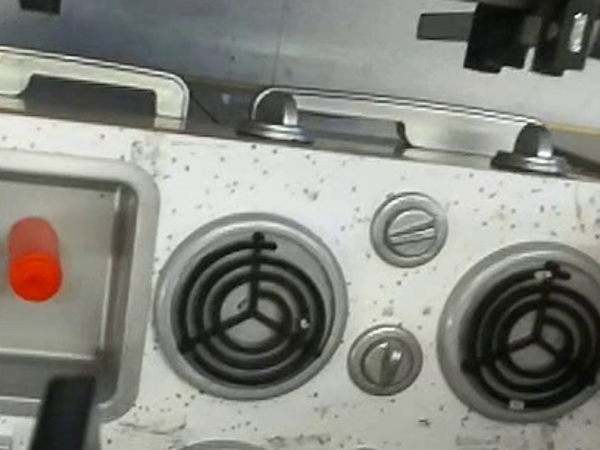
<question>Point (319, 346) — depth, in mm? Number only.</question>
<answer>743</answer>
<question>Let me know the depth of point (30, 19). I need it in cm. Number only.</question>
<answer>120.3</answer>
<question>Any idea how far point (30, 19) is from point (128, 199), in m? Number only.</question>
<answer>0.547</answer>
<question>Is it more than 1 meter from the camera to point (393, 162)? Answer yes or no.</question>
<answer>No</answer>
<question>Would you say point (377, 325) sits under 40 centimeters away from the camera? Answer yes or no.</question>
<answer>No</answer>
